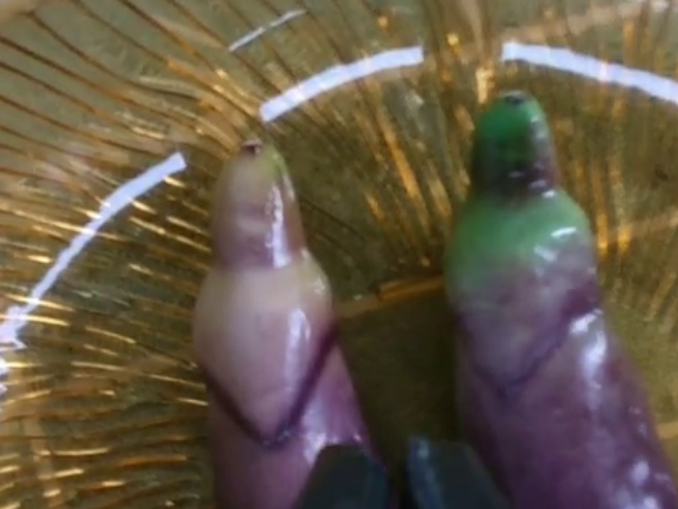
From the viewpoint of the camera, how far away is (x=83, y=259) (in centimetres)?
21.5

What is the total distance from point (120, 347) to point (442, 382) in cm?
5.9

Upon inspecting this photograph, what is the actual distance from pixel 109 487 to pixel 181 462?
14 millimetres

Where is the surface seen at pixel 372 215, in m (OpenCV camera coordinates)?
(0.006, -0.007, 0.218)

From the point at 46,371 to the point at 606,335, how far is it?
97 millimetres

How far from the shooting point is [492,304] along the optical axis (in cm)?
19.8

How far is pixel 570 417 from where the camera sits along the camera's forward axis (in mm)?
197

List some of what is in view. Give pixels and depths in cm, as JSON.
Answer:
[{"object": "eggplant stems", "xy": [261, 309], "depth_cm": 19.9}]

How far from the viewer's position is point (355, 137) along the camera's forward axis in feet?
0.69

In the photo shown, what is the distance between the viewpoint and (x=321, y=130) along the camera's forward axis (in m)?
0.21

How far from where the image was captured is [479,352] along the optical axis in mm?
201

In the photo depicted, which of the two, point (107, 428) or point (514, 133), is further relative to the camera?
point (107, 428)

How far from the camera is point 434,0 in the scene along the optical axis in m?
0.20

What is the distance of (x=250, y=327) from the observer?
19.9cm

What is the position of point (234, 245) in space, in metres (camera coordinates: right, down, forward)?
(-0.017, -0.001, 0.201)

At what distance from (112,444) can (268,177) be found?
0.06 meters

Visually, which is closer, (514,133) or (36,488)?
(514,133)
